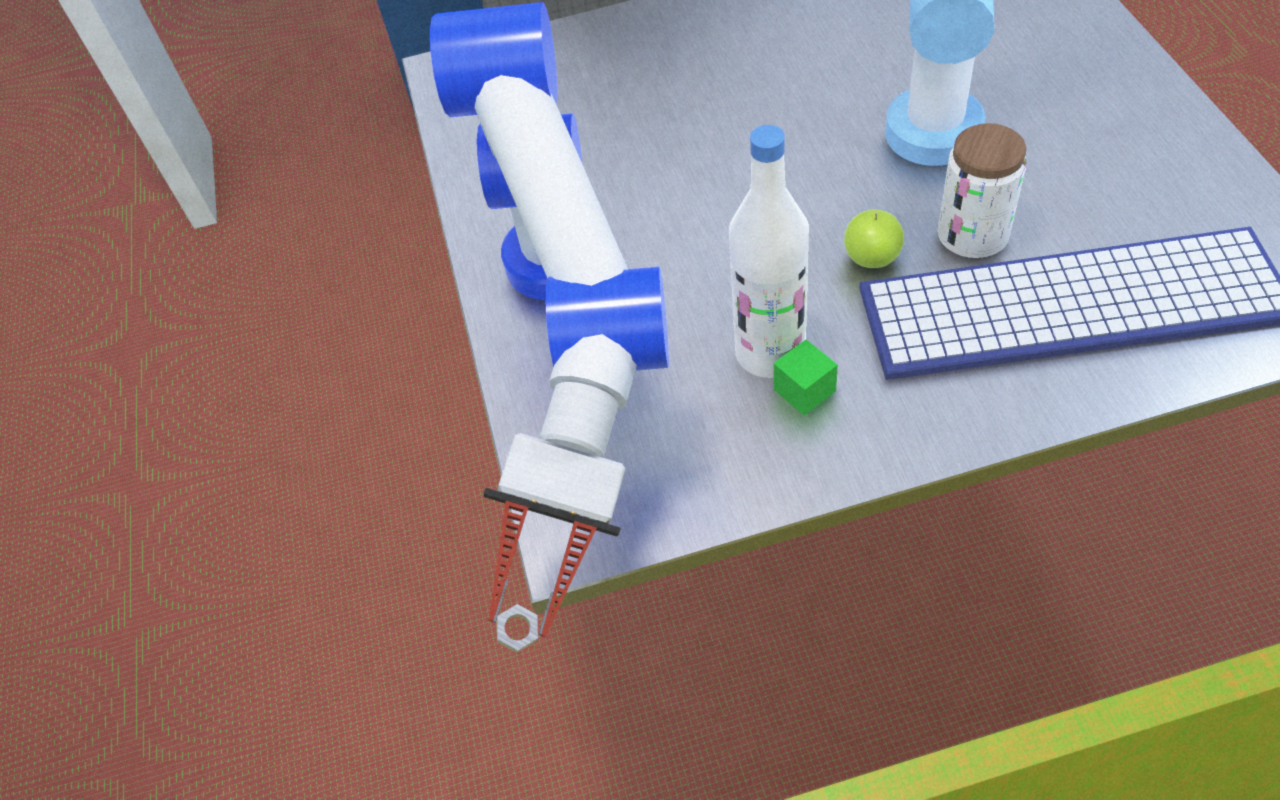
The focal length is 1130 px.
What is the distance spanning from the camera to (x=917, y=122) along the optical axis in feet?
4.43

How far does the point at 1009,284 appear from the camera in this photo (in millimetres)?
1223

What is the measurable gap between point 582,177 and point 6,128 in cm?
238.5

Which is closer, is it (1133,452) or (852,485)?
(852,485)

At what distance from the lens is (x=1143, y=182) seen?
1.31 meters

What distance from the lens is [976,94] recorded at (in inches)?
56.31

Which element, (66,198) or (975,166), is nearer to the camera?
(975,166)

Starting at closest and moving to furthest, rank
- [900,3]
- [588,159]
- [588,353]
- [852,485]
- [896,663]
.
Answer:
[588,353], [852,485], [588,159], [900,3], [896,663]

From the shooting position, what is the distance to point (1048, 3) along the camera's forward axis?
152.1 cm

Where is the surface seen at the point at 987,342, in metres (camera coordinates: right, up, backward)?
(0.364, 0.060, -1.180)

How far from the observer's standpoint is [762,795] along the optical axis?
165.6 centimetres

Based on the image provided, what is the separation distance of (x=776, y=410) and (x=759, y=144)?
309mm

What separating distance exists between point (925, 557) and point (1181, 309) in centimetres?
76.4

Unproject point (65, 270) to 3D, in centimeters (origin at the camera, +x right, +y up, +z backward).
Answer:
(-125.5, 28.3, -246.2)

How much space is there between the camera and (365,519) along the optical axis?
79.01 inches

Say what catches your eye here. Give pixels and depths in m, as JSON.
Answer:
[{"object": "cube", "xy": [805, 377], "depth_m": 1.142}, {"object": "bottle", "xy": [768, 261], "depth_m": 1.056}]

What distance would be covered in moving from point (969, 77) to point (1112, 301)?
31.2 centimetres

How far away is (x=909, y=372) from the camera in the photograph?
1177mm
